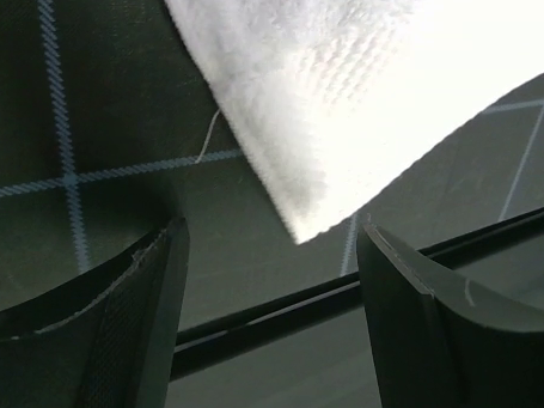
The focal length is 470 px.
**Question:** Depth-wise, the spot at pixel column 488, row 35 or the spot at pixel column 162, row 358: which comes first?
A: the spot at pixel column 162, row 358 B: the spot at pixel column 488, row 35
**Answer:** A

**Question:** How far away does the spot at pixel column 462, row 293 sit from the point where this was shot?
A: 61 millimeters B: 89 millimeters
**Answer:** B

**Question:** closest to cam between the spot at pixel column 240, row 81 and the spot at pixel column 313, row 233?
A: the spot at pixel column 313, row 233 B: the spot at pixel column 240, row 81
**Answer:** B

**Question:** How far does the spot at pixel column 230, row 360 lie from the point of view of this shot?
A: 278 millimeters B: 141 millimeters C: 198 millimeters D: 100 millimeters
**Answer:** C

